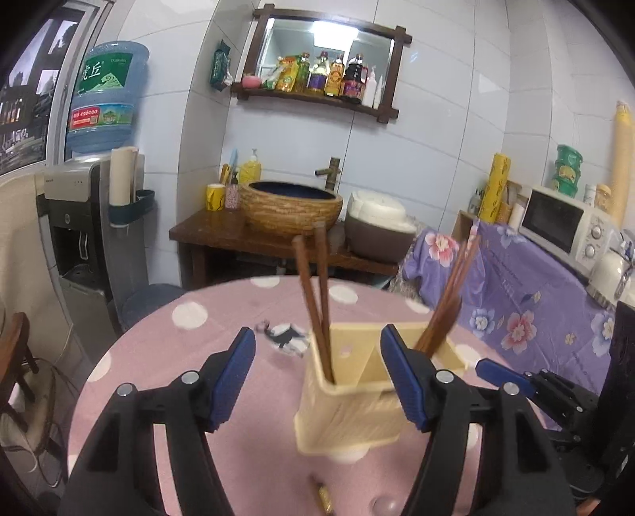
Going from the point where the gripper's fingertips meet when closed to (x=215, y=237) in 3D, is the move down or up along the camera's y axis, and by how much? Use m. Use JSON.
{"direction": "up", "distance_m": 0.127}

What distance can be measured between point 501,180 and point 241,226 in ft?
3.918

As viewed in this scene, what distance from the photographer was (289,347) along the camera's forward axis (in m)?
0.382

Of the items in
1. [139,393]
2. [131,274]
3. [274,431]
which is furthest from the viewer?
[131,274]

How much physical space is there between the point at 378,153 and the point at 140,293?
121.6 centimetres

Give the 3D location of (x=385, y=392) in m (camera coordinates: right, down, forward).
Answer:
(0.052, 0.096, 0.164)

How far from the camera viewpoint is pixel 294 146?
3.396 ft

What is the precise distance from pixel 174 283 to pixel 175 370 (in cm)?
71.8

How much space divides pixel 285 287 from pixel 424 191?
0.969m

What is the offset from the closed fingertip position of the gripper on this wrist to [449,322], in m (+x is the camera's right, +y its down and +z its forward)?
(0.134, 0.022, 0.087)

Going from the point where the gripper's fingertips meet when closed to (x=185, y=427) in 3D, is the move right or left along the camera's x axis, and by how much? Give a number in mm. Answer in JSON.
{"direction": "left", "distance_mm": 38}

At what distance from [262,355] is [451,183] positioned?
1.250m

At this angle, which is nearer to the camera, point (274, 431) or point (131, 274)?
point (274, 431)

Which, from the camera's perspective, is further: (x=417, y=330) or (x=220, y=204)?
(x=220, y=204)

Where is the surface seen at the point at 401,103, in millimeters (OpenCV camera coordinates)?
(403, -791, 936)

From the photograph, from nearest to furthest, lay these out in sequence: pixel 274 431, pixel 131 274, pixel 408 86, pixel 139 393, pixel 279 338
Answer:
pixel 139 393 → pixel 274 431 → pixel 279 338 → pixel 131 274 → pixel 408 86

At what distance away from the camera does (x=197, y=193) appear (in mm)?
884

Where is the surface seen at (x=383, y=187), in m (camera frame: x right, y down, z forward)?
(0.326, -0.392, 1.132)

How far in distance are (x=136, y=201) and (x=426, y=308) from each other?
875mm

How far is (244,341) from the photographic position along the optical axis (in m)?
0.105

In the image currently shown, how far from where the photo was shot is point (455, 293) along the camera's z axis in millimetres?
223

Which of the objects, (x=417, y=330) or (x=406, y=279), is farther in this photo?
(x=406, y=279)

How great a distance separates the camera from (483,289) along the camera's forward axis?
2.811 ft

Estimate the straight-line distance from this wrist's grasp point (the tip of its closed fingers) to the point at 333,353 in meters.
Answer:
0.107

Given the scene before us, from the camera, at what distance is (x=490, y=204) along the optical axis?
3.094ft

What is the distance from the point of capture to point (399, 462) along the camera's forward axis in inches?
8.60

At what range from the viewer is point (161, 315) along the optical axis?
0.369 metres
